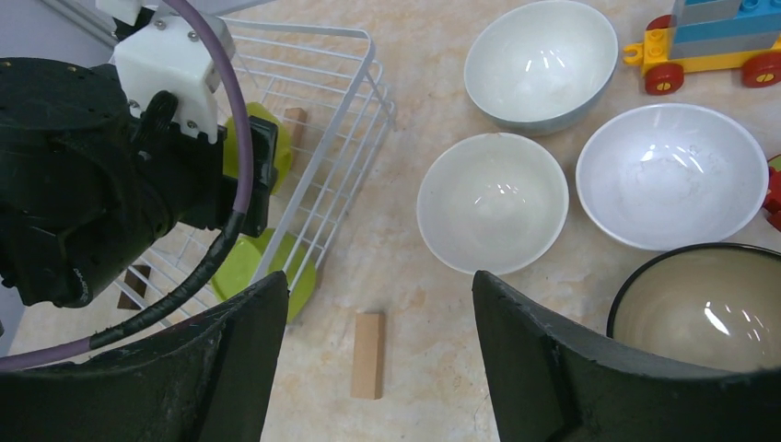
If the two objects switched spots, which would shift left in the camera's view, the toy at pixel (x=719, y=41) or the block at pixel (x=368, y=354)?
the toy

From the camera's angle, does the block at pixel (x=368, y=354) head right if it's pushed at the toy at pixel (x=719, y=41)?
yes

